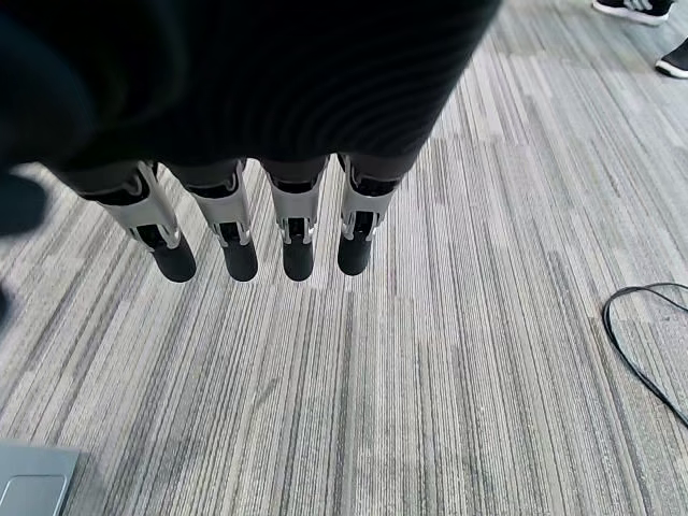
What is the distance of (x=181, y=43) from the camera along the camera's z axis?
46 mm

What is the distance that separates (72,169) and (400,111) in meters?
0.060

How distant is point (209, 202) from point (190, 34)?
66mm

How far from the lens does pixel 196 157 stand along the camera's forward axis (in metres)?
0.066

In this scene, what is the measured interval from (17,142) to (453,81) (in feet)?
0.221

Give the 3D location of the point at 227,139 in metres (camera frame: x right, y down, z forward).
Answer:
(-0.018, -0.025, 0.063)

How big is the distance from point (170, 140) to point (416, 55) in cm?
4.4

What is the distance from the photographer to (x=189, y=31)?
4.5cm

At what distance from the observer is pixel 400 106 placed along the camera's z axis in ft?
0.201

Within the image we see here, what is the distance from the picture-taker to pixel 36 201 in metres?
0.066

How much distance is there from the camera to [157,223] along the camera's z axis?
0.350 feet

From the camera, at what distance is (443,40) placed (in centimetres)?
5.1

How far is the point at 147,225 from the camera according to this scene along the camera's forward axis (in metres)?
0.103

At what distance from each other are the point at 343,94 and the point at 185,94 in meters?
0.025

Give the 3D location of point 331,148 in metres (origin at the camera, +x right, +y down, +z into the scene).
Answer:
(0.001, -0.025, 0.069)

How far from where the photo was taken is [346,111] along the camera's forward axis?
61mm

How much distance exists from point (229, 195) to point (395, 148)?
5.7cm

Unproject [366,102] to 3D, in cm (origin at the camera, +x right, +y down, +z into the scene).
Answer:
(0.7, -3.0, 6.0)
